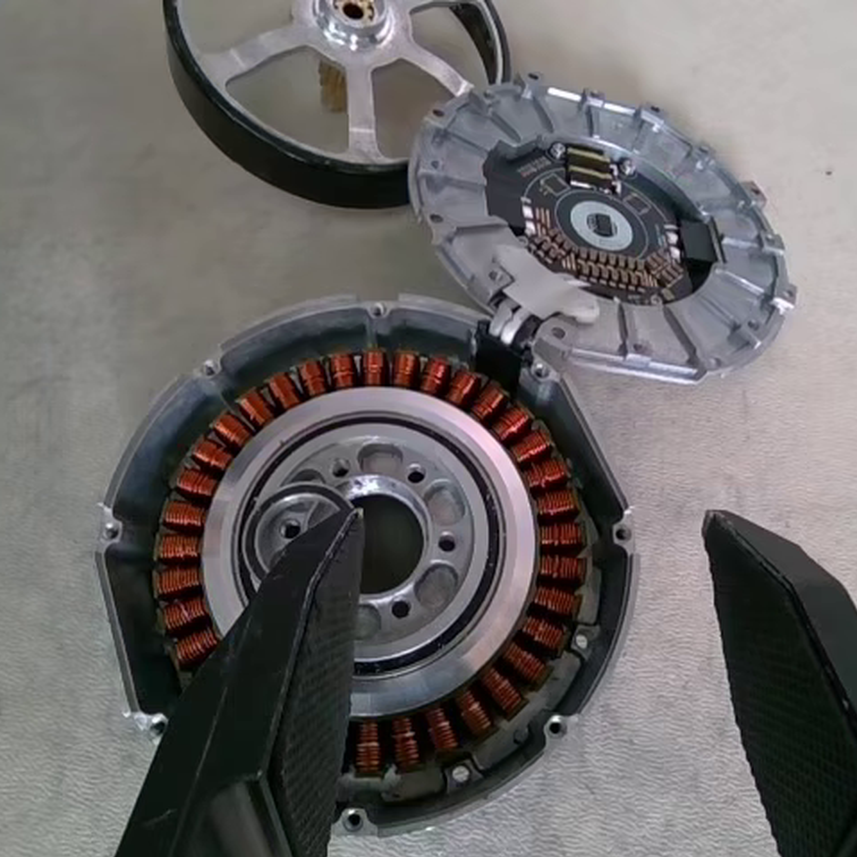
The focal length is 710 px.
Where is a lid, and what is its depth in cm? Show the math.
Location: (576, 215)
Opposite edges: (410, 179), (790, 283)
Size in pixels = √((790 - 410)² + (283 - 179)²) = 394 px
Actual size ≈ 8.9 cm
Distance from the camera = focal length · actual size / size in pixels = 710 · 8.9 / 394 = 16.0 cm
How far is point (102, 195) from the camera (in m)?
0.178
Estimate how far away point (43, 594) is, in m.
0.139
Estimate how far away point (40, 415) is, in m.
0.154
